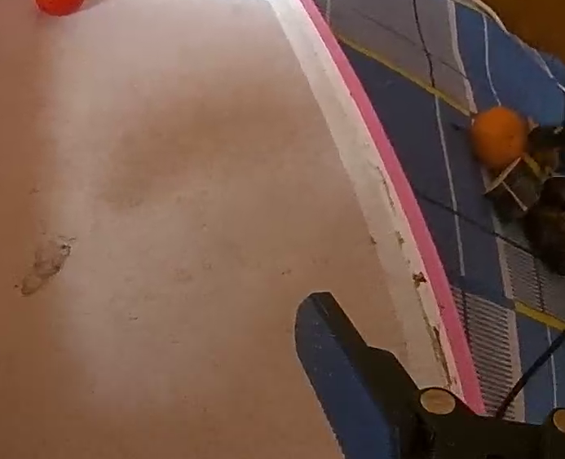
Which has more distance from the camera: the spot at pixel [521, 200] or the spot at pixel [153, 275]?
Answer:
spot at pixel [521, 200]
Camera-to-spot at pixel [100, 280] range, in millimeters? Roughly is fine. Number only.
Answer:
161
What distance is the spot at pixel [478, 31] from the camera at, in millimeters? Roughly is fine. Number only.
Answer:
430
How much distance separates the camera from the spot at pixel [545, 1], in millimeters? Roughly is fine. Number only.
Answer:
502
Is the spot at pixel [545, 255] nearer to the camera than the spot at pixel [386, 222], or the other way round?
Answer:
spot at pixel [386, 222]
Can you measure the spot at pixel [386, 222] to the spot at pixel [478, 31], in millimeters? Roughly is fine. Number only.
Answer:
311
